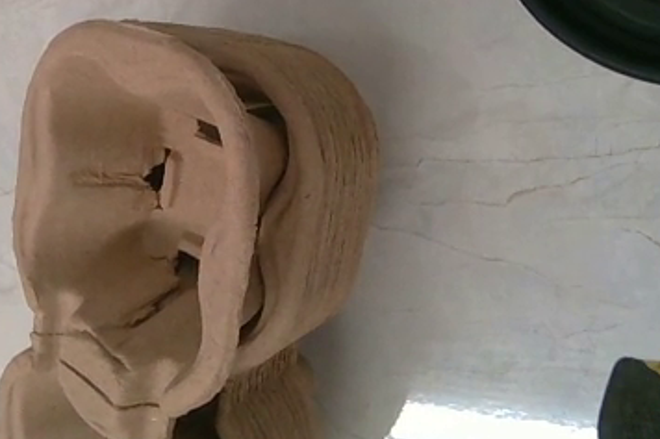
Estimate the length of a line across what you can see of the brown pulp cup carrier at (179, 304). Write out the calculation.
True span ≈ 10.0 cm
Endpoints: (25, 290), (326, 319)
Span in pixels = √((326 - 25)² + (319 - 290)²) = 302 px
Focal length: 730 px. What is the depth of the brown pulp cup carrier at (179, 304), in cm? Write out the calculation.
Depth = focal length · true span / span in pixels = 730 · 10.0 / 302 = 24.2 cm
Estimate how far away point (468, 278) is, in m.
0.272
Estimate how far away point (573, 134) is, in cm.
25.0
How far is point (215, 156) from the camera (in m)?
0.237
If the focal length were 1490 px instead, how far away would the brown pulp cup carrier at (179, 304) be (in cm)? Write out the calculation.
Depth = focal length · true span / span in pixels = 1490 · 10.0 / 302 = 49.3 cm
